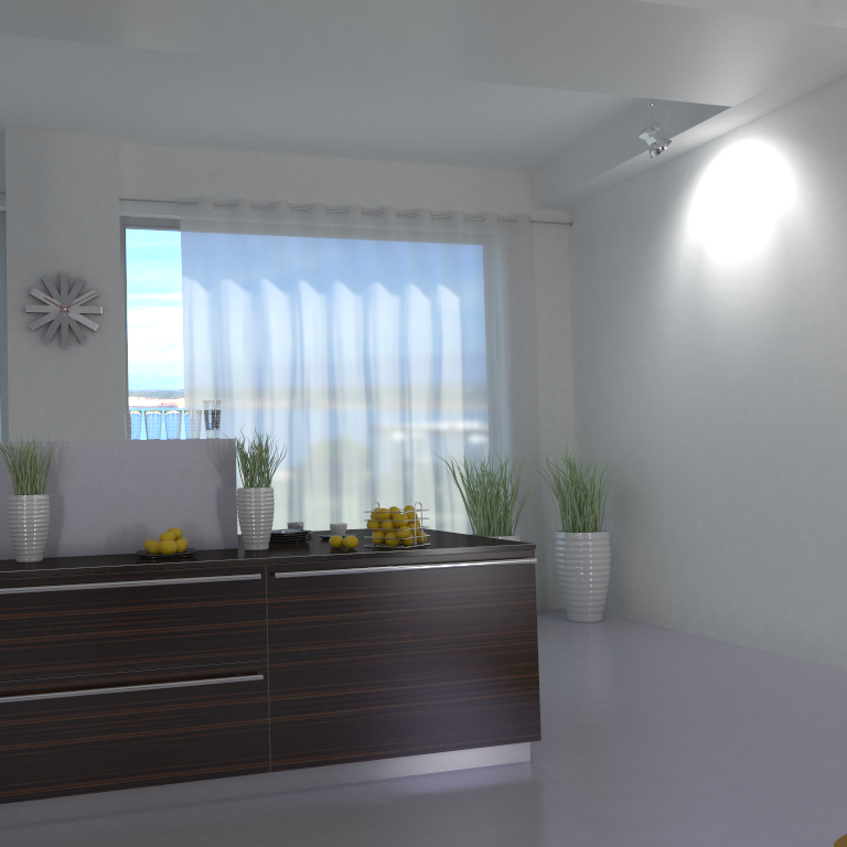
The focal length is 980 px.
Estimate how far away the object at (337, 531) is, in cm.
435.7
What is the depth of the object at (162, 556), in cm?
368.0
